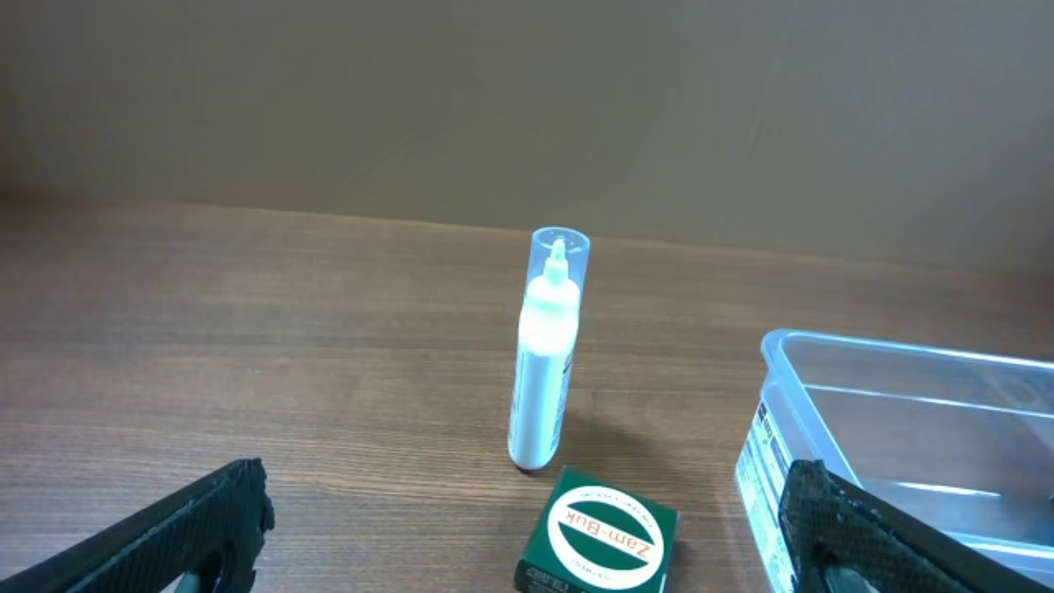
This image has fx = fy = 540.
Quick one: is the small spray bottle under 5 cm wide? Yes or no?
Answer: yes
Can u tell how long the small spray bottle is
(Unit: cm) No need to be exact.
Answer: 14
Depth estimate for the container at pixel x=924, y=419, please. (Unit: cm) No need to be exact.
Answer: 31
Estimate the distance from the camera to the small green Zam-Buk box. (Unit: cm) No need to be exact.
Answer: 25
